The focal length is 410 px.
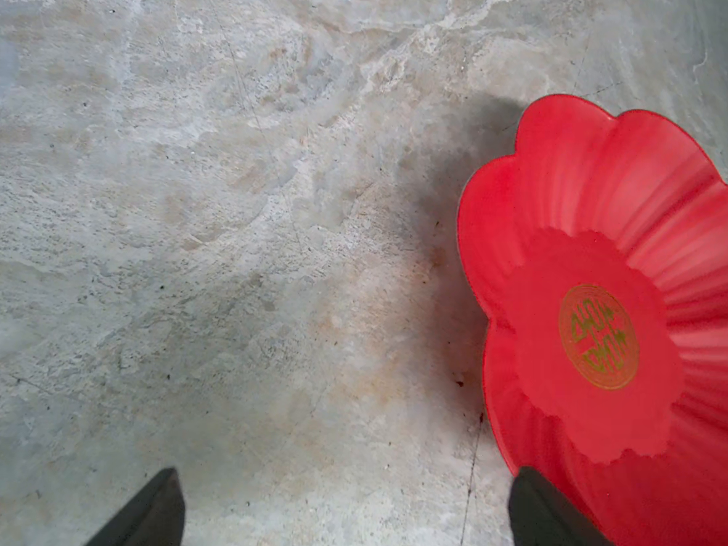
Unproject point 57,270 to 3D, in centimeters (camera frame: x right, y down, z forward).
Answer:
(-13.2, -0.1, 17.2)

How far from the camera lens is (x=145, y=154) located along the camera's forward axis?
19.9cm

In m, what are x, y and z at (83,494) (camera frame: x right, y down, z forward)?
(-0.106, 0.078, 0.156)

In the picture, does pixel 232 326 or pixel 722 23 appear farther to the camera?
pixel 722 23

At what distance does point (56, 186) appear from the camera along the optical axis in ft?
0.593

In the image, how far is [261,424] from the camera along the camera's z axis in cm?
18.5

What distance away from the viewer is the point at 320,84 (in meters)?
0.248

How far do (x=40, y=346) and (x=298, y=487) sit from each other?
119mm

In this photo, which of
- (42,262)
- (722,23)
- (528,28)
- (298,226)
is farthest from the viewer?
(722,23)

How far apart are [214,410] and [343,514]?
7.0 cm

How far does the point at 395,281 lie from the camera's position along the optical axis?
0.227 metres

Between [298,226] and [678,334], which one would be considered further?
[678,334]

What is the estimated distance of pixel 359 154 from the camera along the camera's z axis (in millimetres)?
243

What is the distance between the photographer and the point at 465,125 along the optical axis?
0.919ft

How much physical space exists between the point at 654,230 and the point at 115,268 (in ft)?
1.073

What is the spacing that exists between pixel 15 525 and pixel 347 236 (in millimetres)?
173

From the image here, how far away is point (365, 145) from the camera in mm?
246

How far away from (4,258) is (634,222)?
0.356 meters

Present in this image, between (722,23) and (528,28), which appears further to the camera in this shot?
(722,23)

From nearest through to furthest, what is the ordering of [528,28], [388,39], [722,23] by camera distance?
[388,39], [528,28], [722,23]

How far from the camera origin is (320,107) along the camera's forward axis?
0.243 m

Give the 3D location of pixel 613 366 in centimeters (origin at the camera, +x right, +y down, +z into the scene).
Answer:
(14.9, 5.2, 26.0)

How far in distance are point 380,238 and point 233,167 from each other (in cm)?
8.7
